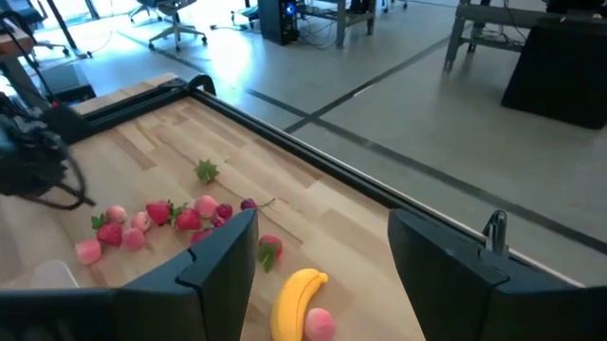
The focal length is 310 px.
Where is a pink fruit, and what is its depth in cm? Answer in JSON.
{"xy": [89, 246], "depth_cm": 39.8}
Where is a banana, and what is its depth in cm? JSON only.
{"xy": [302, 284], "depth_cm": 34.0}
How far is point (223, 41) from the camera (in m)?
3.88
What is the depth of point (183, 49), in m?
3.73
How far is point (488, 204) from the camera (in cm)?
161.5
